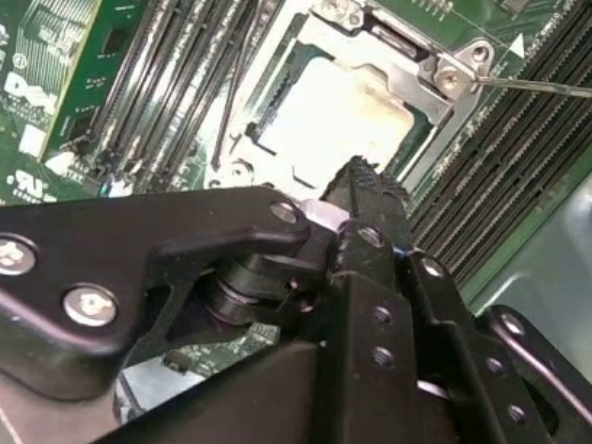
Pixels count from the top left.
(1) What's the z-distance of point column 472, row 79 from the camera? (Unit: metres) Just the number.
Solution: 0.196
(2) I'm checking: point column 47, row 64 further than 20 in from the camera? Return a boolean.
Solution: False
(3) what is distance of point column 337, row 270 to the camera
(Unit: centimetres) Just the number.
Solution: 10.4
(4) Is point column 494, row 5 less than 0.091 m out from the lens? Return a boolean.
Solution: False
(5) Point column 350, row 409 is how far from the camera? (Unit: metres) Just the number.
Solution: 0.069
